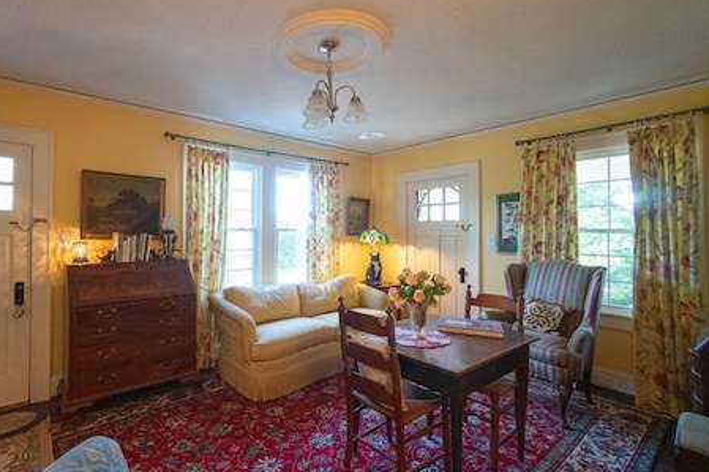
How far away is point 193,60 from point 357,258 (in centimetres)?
348

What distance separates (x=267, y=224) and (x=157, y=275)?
1456 millimetres

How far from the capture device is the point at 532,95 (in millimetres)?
3311

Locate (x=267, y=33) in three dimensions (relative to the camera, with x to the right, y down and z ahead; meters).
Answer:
(-0.53, -1.20, 1.99)

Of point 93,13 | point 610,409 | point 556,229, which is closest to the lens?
point 93,13

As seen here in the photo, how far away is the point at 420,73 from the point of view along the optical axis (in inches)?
106

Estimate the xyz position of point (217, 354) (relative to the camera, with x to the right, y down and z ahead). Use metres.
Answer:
(-1.41, 1.17, 3.48)

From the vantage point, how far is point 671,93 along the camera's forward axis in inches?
130

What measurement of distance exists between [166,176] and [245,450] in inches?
97.3

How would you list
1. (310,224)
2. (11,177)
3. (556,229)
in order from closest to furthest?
(11,177)
(556,229)
(310,224)

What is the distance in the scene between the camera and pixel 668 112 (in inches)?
130

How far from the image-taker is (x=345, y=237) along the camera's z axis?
501cm

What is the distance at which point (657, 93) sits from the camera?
11.0 feet

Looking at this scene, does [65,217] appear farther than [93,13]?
Yes

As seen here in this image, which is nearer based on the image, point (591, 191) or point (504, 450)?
point (504, 450)

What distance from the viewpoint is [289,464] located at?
7.18 ft

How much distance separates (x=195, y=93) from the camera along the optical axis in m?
2.82

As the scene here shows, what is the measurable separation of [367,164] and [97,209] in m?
3.60

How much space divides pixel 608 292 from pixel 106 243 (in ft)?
14.9

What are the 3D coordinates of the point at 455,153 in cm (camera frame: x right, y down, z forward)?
(116, -103, 458)

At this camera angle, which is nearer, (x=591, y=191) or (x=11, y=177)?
(x=11, y=177)

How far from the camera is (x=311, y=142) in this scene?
178 inches

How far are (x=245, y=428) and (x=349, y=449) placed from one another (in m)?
0.82
